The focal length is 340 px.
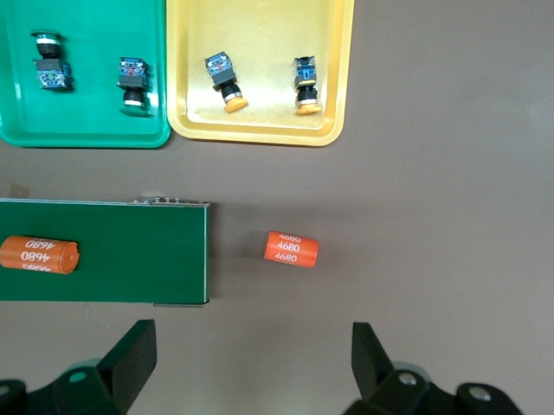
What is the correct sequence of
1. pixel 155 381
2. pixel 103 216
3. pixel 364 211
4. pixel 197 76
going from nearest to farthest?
pixel 103 216
pixel 197 76
pixel 364 211
pixel 155 381

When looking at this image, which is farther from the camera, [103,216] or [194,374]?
[194,374]

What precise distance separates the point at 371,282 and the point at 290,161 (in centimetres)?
25.7

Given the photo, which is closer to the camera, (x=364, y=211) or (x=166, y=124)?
(x=166, y=124)

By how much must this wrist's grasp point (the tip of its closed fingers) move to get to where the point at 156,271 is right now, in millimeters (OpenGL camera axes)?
(-172, -32, -331)

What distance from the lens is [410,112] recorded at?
0.539m

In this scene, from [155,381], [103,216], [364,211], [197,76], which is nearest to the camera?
[103,216]

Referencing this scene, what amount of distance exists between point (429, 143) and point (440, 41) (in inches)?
6.15

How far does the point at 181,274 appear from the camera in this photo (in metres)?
0.499

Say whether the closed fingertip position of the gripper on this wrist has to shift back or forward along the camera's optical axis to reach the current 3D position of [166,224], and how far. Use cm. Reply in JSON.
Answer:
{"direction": "forward", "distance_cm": 31.9}

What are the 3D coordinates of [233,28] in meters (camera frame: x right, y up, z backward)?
(-0.069, 0.273, -0.501)

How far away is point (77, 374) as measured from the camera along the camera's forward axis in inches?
4.19

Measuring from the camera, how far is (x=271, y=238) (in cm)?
53.4

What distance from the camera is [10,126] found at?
49.8 centimetres

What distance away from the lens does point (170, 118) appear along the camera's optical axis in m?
0.498

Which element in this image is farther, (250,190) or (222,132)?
(250,190)

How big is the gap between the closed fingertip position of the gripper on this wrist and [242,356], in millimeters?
491

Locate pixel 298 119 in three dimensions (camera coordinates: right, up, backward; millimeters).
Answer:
(30, 142, -532)

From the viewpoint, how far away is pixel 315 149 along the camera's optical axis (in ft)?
1.776

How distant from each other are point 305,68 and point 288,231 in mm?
256

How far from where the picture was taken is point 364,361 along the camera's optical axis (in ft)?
0.410

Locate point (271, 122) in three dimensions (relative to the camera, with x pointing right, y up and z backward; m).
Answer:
(-0.013, 0.137, -0.530)

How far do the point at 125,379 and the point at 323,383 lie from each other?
0.586 m

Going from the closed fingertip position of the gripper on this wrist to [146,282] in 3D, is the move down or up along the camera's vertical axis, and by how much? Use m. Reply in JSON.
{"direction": "down", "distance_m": 0.050}

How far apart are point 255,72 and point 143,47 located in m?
0.172

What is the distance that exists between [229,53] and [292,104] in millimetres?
121

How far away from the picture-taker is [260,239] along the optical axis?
22.26 inches
